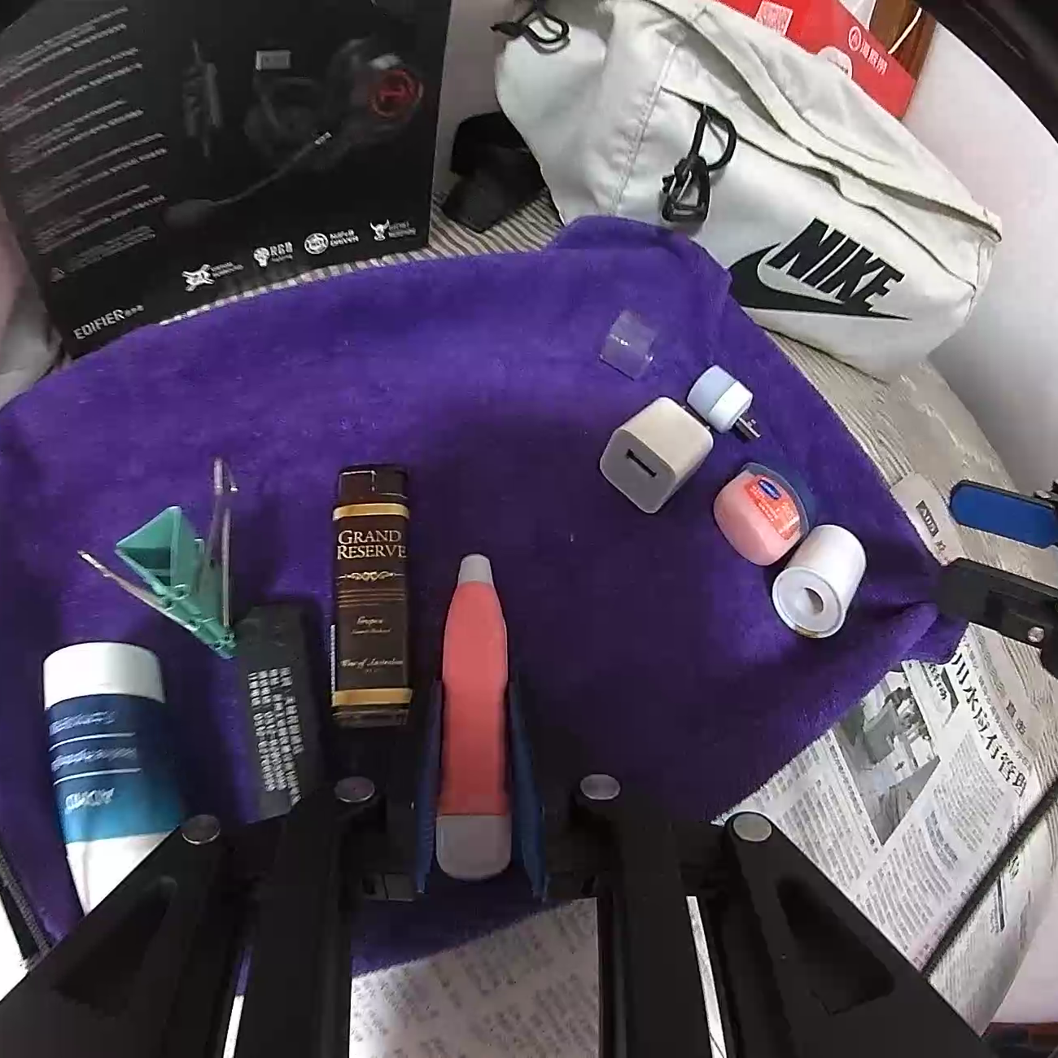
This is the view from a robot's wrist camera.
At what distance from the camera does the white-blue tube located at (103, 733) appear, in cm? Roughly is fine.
Roughly 9 cm from the viewpoint.
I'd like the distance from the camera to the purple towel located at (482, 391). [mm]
It's 186 mm away.
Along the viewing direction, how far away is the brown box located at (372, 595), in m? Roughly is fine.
0.14 m from the camera.
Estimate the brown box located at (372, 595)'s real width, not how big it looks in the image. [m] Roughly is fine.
Around 0.02 m across.
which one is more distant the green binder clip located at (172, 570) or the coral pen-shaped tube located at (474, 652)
The farther one is the coral pen-shaped tube.
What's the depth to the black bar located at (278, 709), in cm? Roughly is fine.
Roughly 12 cm from the viewpoint.
